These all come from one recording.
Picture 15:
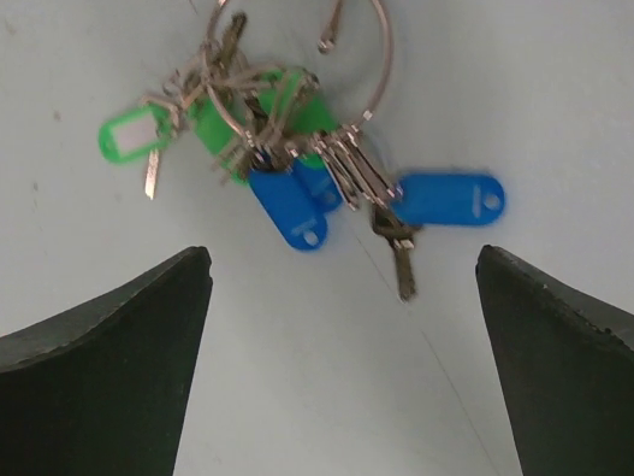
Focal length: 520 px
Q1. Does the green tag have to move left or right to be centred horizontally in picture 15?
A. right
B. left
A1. A. right

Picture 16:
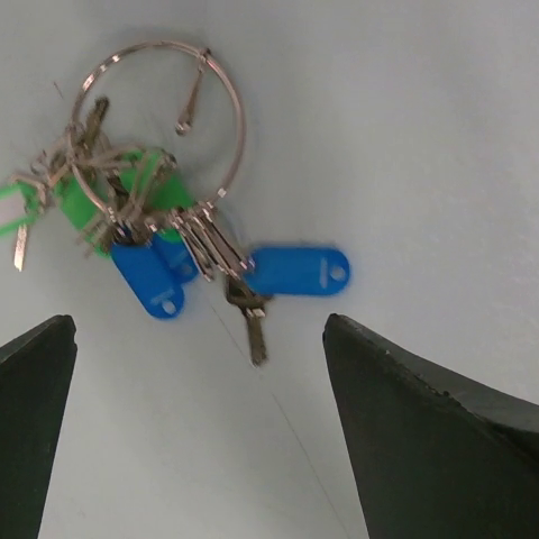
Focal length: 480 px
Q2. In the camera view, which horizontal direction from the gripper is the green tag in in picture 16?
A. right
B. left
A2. B. left

